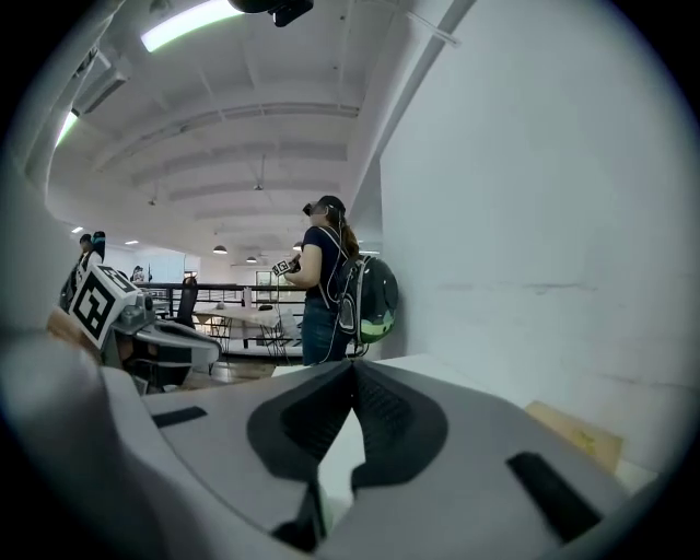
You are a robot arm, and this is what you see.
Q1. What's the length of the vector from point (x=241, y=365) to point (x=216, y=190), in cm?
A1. 459.9

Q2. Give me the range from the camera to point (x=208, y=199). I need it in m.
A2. 3.662

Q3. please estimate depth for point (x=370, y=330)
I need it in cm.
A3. 74.0

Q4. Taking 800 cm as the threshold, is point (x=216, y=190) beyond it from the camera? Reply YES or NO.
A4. NO

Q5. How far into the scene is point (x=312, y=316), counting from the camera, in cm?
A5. 86.2

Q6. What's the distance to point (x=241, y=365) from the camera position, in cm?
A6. 178.5

